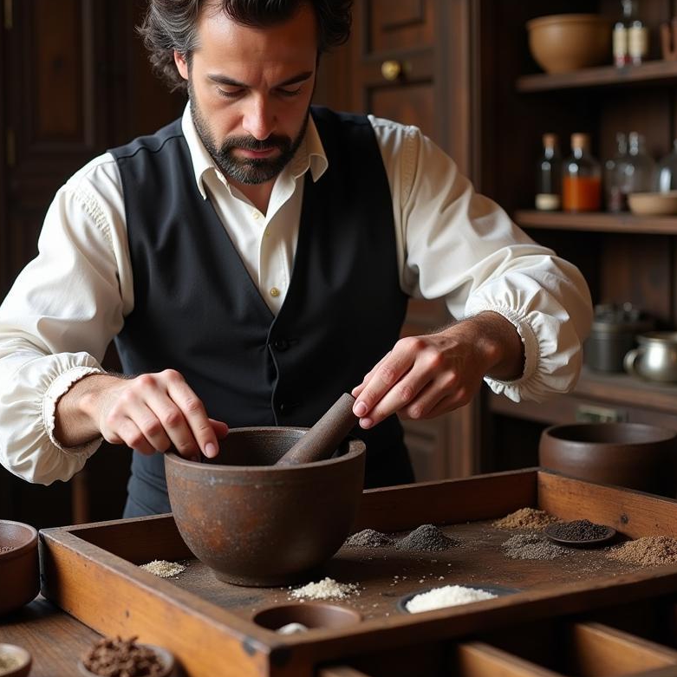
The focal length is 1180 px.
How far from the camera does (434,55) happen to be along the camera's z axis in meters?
3.66

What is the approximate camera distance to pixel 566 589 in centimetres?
115

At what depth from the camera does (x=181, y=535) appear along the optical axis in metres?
1.36

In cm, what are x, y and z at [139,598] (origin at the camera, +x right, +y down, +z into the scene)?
(-20, 26, 118)

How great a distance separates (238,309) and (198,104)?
34 cm

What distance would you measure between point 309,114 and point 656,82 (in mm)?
1597

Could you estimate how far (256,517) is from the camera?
125 cm

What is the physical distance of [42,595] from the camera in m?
1.38

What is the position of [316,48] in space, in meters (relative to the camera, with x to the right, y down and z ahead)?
(-0.03, -0.46, 1.87)

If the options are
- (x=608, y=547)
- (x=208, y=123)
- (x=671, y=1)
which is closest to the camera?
(x=608, y=547)

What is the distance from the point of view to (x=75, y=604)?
1.31 meters

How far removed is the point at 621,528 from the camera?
1567mm

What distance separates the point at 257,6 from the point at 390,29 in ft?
7.28

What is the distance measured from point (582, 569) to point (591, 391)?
76.8 inches

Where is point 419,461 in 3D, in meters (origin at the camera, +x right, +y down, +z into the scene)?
(0.26, 0.40, 3.84)

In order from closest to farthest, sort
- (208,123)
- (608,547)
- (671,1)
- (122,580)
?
(122,580) → (608,547) → (208,123) → (671,1)

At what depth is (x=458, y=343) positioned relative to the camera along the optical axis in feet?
5.21

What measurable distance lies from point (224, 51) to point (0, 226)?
233 centimetres

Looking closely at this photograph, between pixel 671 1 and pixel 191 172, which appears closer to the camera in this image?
pixel 191 172

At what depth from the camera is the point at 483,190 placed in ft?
11.5

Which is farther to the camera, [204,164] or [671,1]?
[671,1]

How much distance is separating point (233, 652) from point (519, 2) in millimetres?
2906

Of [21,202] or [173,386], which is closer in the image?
[173,386]
